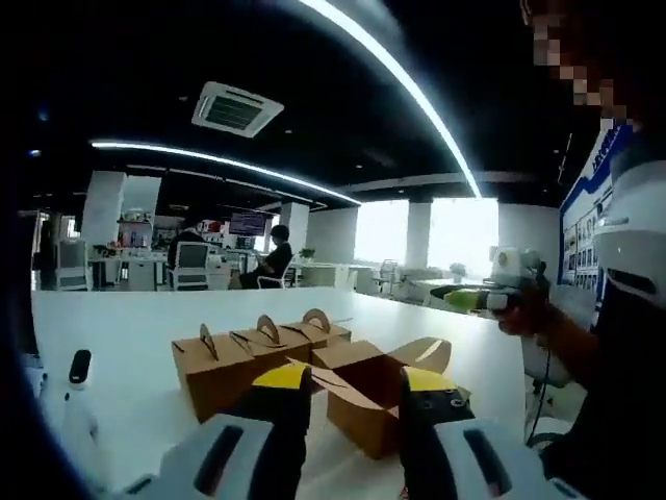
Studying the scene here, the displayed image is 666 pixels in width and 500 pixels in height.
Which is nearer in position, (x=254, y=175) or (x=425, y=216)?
(x=254, y=175)

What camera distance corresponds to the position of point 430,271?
14.891 feet

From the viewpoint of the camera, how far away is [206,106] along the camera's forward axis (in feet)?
4.752

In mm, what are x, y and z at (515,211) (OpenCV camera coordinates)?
(3514, -1206, 3572)

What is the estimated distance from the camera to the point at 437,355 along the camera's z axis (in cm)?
28.3

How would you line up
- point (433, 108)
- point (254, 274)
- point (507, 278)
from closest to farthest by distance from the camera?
point (507, 278), point (433, 108), point (254, 274)

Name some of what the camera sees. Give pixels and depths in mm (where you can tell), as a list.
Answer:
- open box [380, 392]: 289 mm
- white table [125, 323]

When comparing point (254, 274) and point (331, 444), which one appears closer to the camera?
point (331, 444)

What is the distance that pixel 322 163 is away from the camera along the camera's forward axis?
141.66 inches

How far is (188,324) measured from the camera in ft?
1.528

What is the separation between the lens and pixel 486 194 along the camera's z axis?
12.749 ft

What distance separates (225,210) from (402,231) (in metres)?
4.748

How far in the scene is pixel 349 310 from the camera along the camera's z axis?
2.842ft

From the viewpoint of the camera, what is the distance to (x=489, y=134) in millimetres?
2071

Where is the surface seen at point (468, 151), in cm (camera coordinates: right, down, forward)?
(180.5, -177.9, 263.3)

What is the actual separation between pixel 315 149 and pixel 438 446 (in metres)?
3.649

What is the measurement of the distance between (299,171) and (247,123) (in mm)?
2002

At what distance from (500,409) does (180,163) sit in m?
5.027
